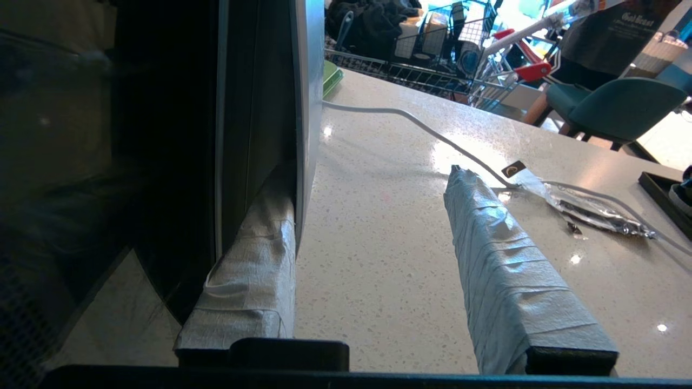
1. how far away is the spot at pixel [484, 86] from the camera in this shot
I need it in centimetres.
122.2cm
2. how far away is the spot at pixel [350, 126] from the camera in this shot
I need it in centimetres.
56.0cm
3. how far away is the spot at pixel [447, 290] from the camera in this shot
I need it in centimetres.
33.5cm
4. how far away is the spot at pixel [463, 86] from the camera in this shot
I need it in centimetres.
123.4cm
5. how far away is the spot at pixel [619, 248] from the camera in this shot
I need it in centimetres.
46.9cm
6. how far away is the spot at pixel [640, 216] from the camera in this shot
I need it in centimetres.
54.5cm
